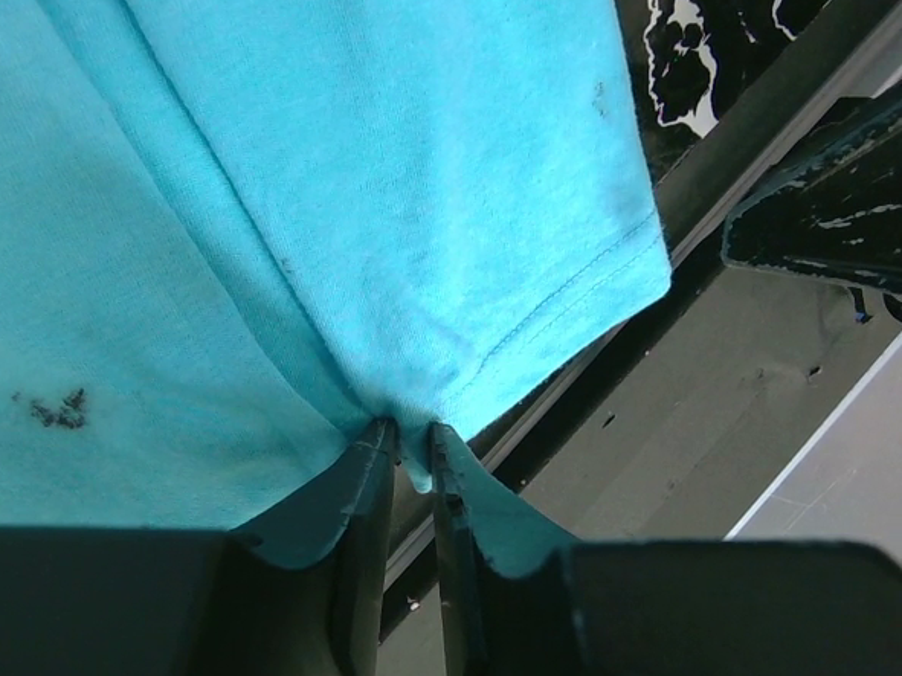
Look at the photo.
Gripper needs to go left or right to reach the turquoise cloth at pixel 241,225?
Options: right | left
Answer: left
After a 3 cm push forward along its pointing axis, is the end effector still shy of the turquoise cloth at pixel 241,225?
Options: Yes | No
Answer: No
